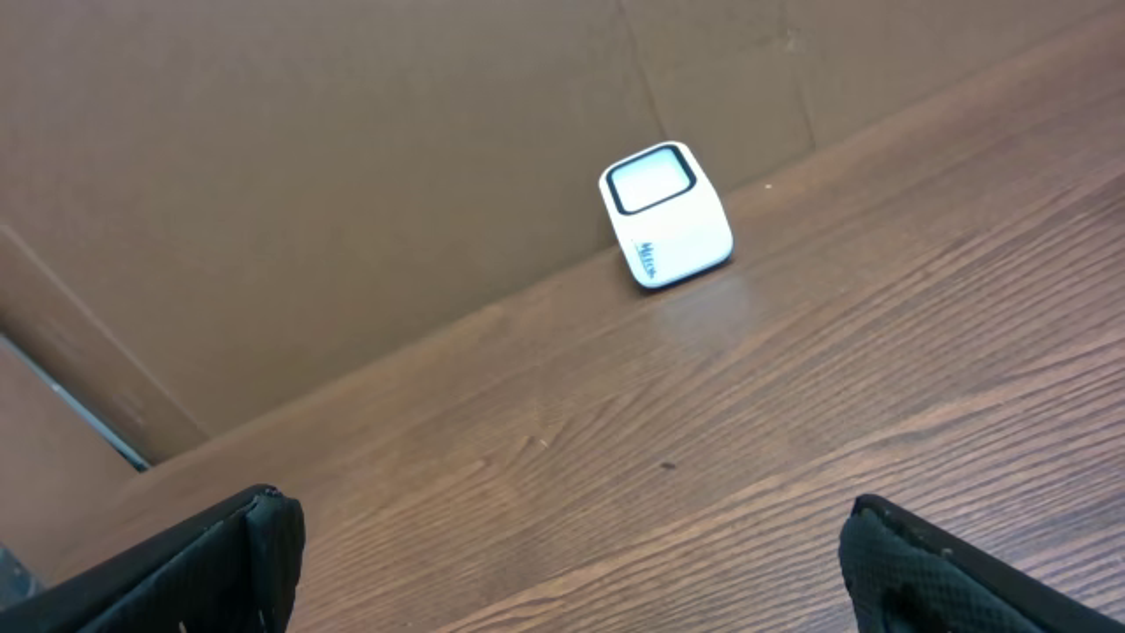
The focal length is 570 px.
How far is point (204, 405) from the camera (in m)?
0.69
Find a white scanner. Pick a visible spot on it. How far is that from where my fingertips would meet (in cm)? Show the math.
Where the fingertips would meet: pixel (559, 520), depth ≈ 9.5 cm
White scanner: pixel (658, 192), depth ≈ 49.0 cm
Ahead = object depth − fingertip depth = 49.0 − 9.5 = 39.5 cm
Right of the fingertips ≈ 8.1 cm
Down from the fingertips ≈ -14.2 cm
Total distance = √(ahead² + right² + down²) = √(39.5² + 8.1² + (-14.2)²) = 42.7 cm
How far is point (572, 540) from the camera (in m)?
0.31
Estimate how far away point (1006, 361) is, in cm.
28.7
